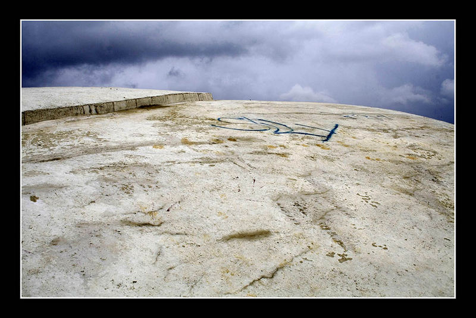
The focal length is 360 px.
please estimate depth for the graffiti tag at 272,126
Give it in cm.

331

